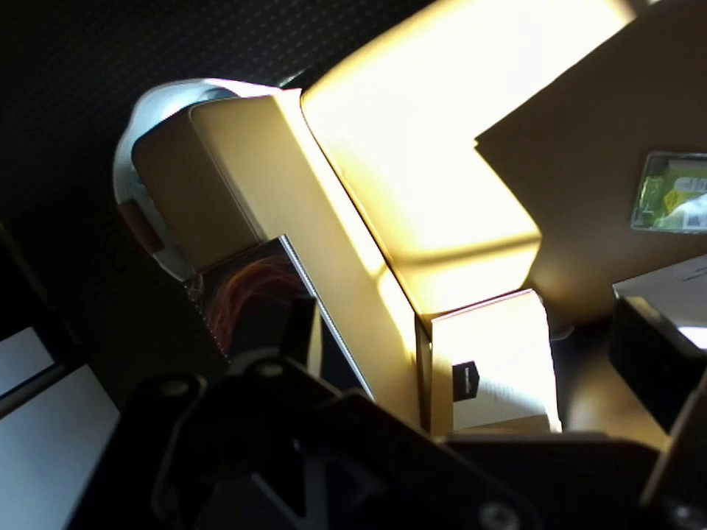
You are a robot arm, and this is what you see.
point x=122, y=294 distance from lens: 1.6 m.
point x=21, y=32 depth (from camera): 1.4 m.
estimated depth of point x=174, y=75: 1.3 m.
which farther point x=47, y=379 vs point x=392, y=249: Point x=47, y=379.
Distance (point x=21, y=32, point x=122, y=294): 0.7 m.
